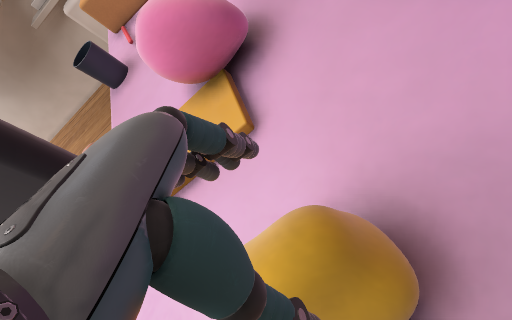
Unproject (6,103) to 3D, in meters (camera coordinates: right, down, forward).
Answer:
(-2.358, -0.534, 3.065)

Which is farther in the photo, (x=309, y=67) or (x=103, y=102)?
(x=103, y=102)

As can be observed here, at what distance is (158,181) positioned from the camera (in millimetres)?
103

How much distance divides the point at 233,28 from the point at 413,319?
0.408 metres

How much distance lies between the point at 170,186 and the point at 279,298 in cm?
6.5

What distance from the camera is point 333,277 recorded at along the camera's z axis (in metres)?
0.215

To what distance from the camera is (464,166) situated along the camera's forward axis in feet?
0.919

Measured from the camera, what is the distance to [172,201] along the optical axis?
101 mm

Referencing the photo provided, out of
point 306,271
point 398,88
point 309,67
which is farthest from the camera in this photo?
point 309,67

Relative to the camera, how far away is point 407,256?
0.918 feet

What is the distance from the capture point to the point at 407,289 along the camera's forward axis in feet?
0.740

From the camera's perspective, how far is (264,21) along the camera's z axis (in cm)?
54.4

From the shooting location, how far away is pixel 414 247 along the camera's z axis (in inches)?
10.99

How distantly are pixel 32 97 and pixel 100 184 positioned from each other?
12.196 feet

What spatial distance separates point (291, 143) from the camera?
16.00 inches

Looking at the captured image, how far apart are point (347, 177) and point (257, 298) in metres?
0.247

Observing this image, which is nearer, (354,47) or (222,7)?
(354,47)

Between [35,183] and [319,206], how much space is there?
0.610m

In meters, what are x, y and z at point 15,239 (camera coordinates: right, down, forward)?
(-0.056, 0.018, 0.075)

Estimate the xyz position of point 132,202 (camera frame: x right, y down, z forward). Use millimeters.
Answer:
(-34, 12, 90)

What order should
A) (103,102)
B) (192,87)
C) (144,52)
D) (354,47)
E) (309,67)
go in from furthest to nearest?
1. (103,102)
2. (192,87)
3. (144,52)
4. (309,67)
5. (354,47)

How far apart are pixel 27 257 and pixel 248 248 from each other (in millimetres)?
189

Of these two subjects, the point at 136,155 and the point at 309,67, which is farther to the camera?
the point at 309,67
